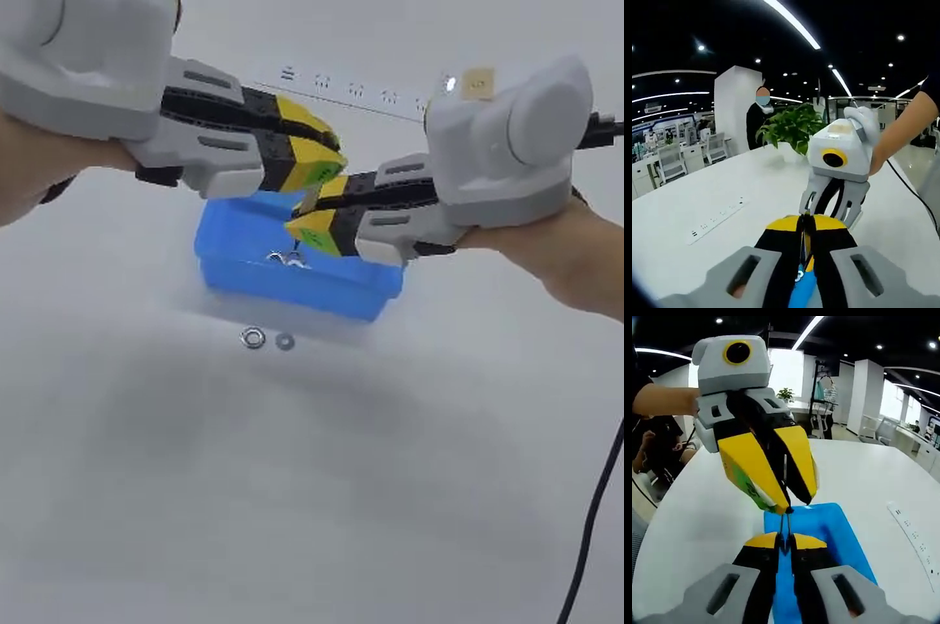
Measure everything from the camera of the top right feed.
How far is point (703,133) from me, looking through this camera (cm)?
I'd say 297.9 cm.
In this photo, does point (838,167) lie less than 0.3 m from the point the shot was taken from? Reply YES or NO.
YES.
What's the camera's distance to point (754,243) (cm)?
The depth is 24.9 cm.
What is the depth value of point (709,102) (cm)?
The camera is 487.8 cm from point (709,102).
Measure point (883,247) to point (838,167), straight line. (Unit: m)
Approximately 0.225 m.
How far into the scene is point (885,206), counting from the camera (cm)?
Point (885,206) sits about 28.9 cm away.
